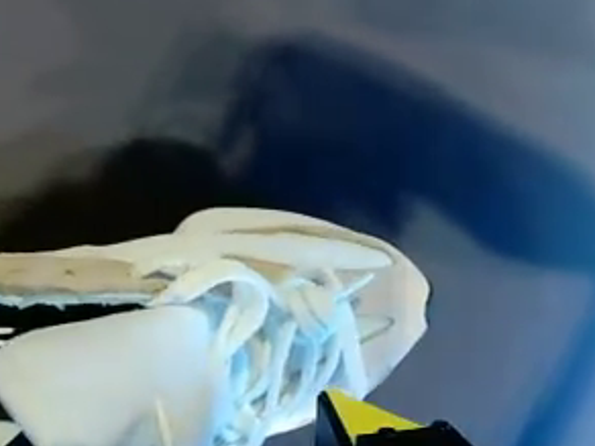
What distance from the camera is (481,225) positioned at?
29.4cm

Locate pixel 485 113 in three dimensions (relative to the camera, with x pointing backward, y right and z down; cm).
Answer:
(-29.4, 14.3, -8.2)

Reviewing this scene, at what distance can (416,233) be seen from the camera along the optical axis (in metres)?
0.268

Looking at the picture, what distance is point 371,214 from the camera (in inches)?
10.01

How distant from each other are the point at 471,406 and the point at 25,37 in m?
0.390

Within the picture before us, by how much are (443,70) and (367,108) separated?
0.076 m

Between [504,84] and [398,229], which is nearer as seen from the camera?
[398,229]

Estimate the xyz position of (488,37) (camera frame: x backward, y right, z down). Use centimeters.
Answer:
(-29.8, 15.6, -14.7)

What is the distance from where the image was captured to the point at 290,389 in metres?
0.146

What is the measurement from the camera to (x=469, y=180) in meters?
0.288

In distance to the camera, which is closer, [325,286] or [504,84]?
[325,286]

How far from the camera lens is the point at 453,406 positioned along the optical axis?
11.50 inches

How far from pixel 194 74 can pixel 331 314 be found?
0.461 ft

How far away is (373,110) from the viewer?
253 millimetres

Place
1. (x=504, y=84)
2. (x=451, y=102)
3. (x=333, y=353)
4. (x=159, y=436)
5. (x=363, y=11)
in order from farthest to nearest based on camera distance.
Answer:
(x=504, y=84) > (x=451, y=102) > (x=363, y=11) > (x=333, y=353) > (x=159, y=436)

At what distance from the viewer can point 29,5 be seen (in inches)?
6.74

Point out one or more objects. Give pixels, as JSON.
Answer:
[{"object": "shoe", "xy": [255, 284]}]

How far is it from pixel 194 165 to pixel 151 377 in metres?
0.138
